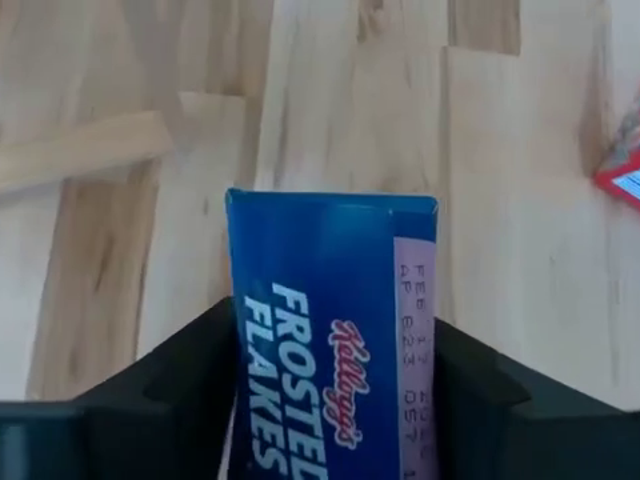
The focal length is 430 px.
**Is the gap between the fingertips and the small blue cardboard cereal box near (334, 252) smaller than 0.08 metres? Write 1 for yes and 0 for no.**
1

